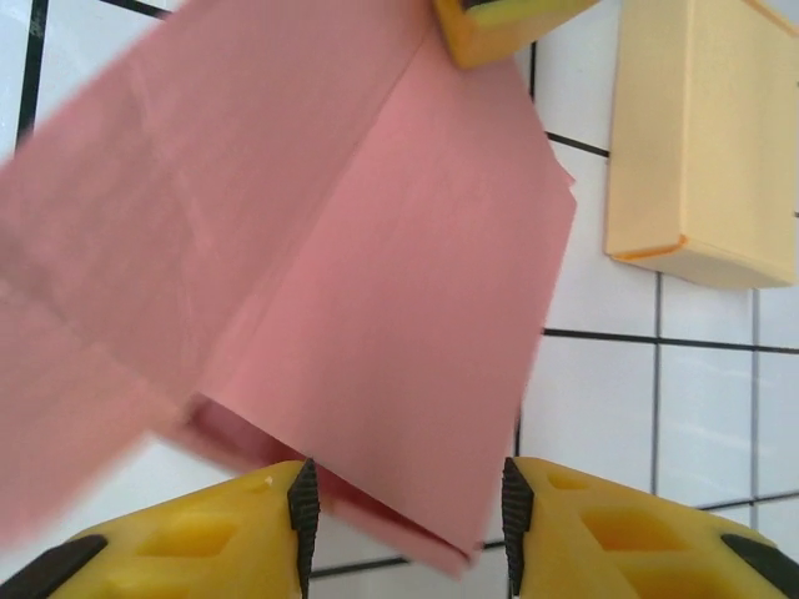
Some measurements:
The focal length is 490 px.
the yellow box seen at (703, 146) sideways distance from gripper - 0.146 m right
fingertip advance needed to reach the yellow box seen at (703, 146) - 0.181 m
